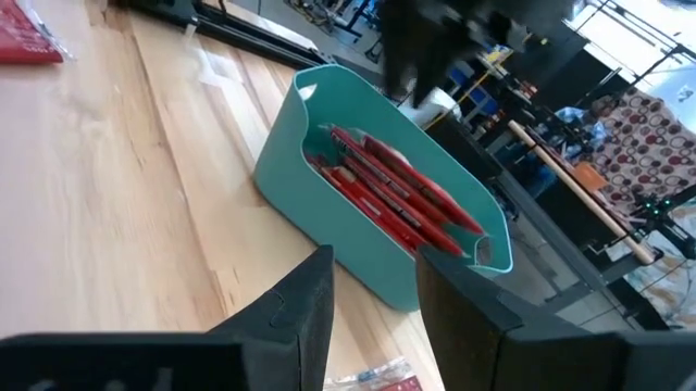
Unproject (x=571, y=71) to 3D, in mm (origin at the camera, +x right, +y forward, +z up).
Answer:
(1803, 2792, 1010)

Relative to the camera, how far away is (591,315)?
2.918 m

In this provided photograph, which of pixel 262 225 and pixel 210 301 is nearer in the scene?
pixel 210 301

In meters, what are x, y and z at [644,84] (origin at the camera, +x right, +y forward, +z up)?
(2.592, 3.028, 0.983)

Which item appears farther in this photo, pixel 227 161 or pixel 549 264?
pixel 549 264

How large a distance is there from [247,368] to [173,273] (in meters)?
0.250

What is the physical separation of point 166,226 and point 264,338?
0.257 meters

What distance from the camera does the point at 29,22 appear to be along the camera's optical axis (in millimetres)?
320

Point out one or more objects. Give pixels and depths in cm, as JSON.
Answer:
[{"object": "basket", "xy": [325, 217], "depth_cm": 33.7}]

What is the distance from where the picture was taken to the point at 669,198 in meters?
2.718

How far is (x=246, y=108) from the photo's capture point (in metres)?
0.467

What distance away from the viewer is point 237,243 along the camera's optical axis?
30.8cm

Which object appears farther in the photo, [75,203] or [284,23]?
[284,23]

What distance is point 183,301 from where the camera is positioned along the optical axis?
0.244 meters

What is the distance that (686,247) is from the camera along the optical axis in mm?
2394

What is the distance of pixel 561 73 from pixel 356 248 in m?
3.180

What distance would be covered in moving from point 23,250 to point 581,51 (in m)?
3.468

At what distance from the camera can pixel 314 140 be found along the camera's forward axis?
0.459 m
